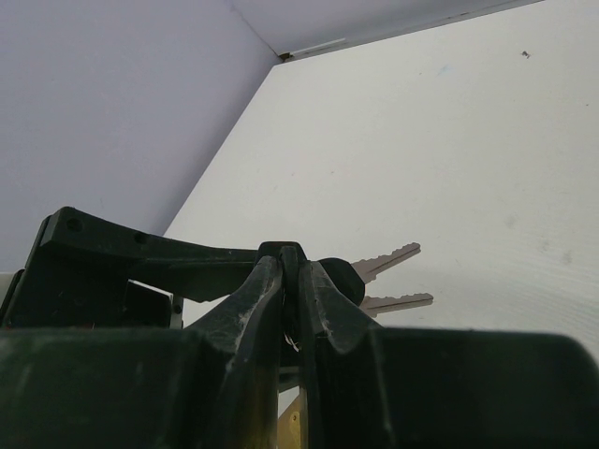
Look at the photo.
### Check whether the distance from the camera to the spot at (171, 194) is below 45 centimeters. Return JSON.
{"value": false}

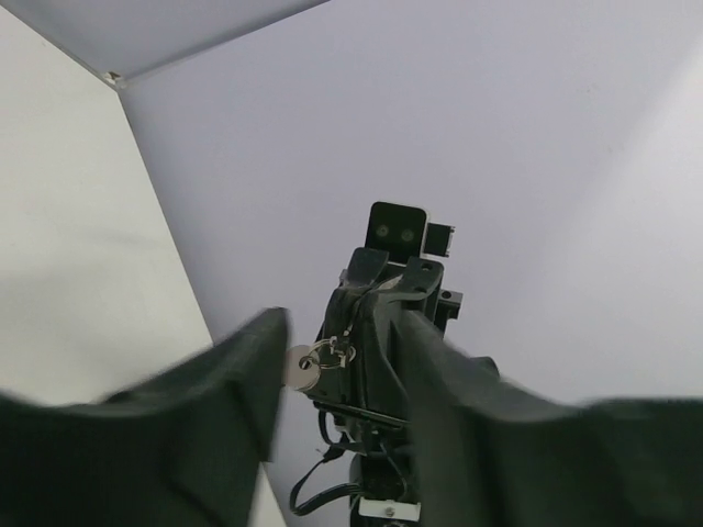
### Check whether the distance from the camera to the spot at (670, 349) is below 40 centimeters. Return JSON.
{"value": false}

